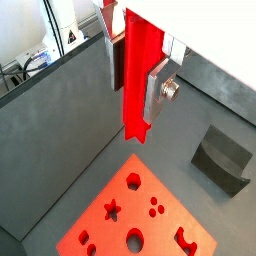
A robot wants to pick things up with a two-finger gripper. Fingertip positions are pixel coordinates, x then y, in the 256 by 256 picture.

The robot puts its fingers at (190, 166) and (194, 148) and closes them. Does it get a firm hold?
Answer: No

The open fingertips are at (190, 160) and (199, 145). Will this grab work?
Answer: No

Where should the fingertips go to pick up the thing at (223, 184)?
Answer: [[218, 160], [223, 192]]

